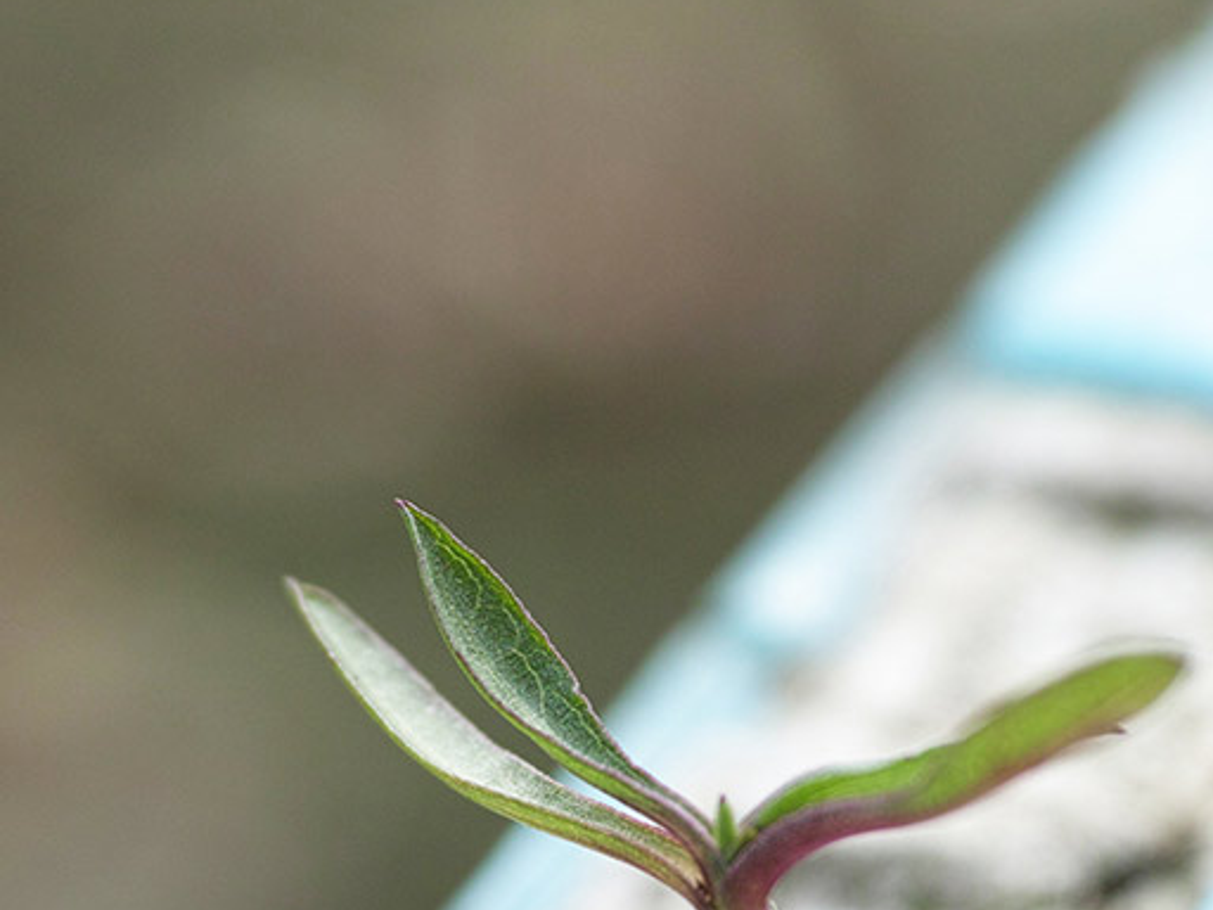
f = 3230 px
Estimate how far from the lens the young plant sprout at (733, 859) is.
~17.8 cm
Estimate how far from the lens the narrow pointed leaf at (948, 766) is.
~16.8 cm
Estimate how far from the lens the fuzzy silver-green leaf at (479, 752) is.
~18.3 cm
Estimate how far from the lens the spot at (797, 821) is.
~17.5 cm
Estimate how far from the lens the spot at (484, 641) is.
~18.2 cm
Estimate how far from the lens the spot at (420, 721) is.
~18.2 cm
